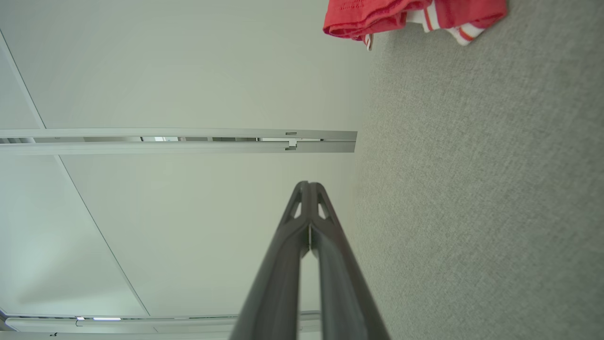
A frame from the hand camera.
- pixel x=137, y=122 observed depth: 23 in
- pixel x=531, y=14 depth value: 4 in
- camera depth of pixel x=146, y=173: 26 in
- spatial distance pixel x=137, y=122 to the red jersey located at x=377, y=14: 25 in
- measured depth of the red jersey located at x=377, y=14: 7 in
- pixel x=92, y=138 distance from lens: 23 in
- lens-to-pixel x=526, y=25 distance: 5 in
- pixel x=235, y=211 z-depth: 29 in
